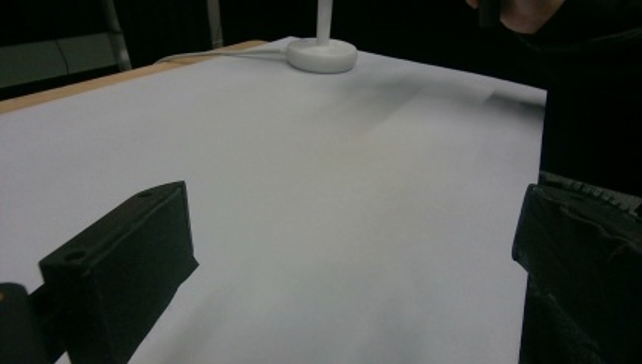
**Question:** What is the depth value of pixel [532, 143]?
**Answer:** Approximately 14.4 inches.

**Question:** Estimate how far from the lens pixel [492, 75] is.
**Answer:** Approximately 23.3 inches.

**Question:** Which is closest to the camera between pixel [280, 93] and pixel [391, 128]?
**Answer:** Pixel [391, 128].

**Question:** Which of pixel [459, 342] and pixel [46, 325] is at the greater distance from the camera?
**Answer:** Pixel [459, 342].

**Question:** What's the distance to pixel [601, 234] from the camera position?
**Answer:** Approximately 2.4 inches.

